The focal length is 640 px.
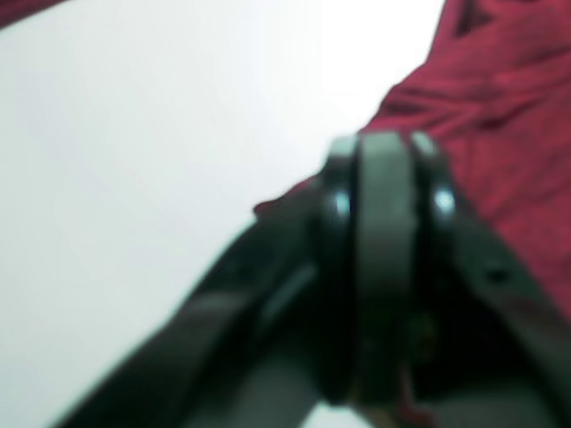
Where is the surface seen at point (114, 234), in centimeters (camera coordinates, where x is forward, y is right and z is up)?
(18.9, -4.7, -0.6)

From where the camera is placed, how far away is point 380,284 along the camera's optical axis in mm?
97

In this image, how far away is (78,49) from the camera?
0.205 metres

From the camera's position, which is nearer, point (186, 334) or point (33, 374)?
point (186, 334)

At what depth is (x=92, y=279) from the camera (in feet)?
0.612

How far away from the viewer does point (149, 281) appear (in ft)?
0.605

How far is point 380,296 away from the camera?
9.8 centimetres

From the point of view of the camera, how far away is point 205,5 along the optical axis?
8.08 inches

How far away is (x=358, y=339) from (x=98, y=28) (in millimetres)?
146

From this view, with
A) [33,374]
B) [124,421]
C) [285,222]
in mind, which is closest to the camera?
[124,421]

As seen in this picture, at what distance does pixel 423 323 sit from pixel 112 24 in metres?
0.150

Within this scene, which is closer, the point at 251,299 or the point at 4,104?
the point at 251,299

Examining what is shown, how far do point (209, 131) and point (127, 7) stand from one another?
0.049 meters

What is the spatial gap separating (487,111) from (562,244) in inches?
1.69

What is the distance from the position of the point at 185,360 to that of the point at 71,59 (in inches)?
6.20

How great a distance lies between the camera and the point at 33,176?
196 mm

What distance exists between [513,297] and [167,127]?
0.138 meters

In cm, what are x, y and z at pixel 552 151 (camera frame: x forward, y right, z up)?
(16.9, 7.4, 1.7)

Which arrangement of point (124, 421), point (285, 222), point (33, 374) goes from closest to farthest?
point (124, 421) < point (285, 222) < point (33, 374)

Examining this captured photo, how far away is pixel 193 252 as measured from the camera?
18.5 cm

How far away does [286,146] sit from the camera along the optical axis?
191 mm

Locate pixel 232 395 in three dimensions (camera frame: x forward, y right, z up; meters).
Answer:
(0.073, -0.006, -0.020)
